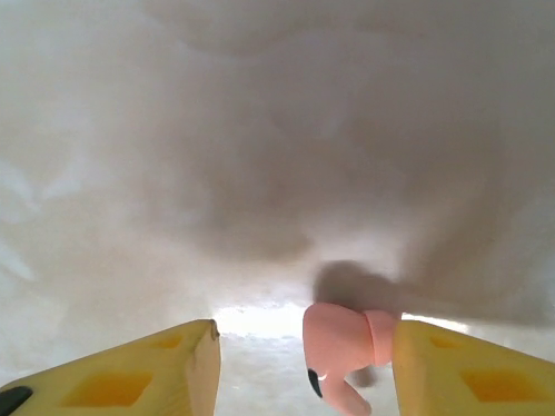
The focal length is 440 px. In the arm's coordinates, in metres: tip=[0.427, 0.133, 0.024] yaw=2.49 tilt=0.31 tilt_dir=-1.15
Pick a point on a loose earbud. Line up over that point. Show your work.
Loose earbud: at (338, 344)
Going straight down, the gripper lands at: (317, 315)
Gap right in the image ≈ 0.006 m
Gap up in the image ≈ -0.006 m
Image right, in the arm's axes = (cos(yaw), sin(yaw)) = (cos(2.49), sin(2.49)) = (-0.795, 0.606)
Image up, in the arm's axes = (-sin(yaw), cos(yaw)) = (-0.606, -0.795)
Move = gap right × image right + gap up × image up = 0.006 × (-0.795, 0.606) + (-0.006) × (-0.606, -0.795) = (-0.001, 0.008) m
Target = tip + move = (0.427, 0.133) + (-0.001, 0.008) = (0.426, 0.141) m
Length of the move = √((-0.001)² + 0.008²) = 0.008 m
Lined up before moving (within 0.02 m)? 0.008 < 0.02, so yes
